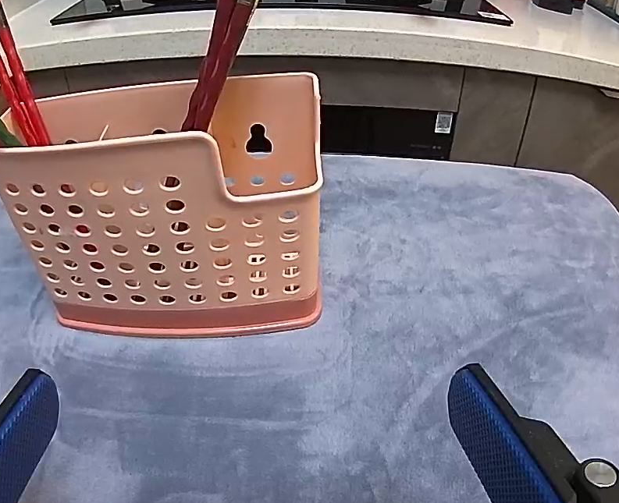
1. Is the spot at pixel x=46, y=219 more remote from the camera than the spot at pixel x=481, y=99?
No.
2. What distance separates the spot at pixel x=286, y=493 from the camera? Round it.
~0.23 m.
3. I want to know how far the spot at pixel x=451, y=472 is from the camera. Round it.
~0.24 m.
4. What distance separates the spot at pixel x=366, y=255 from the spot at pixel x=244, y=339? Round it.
~0.11 m.
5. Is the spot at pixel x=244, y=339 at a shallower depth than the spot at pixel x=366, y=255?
Yes.
